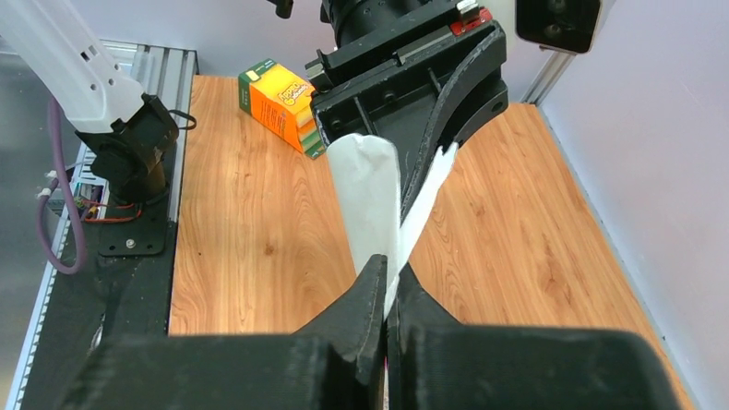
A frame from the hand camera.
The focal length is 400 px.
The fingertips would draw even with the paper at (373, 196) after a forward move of 4.0 centimeters.
